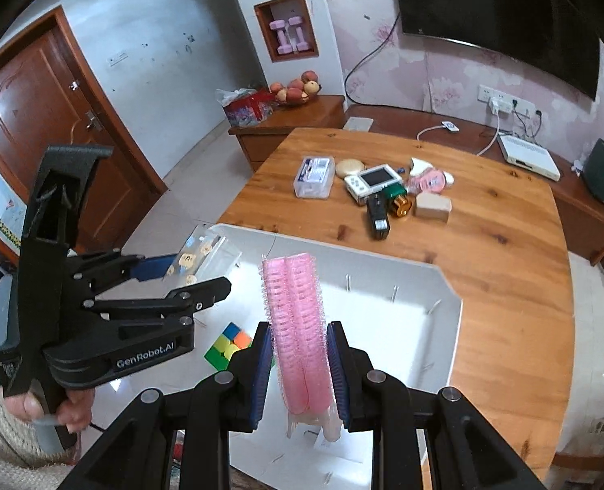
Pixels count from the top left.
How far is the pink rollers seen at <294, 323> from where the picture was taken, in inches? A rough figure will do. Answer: 4 in
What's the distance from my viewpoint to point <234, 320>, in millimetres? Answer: 326 mm
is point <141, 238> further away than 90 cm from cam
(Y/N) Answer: Y
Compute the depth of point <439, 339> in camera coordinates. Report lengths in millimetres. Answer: 219 mm
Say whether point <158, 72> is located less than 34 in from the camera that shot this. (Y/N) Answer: N
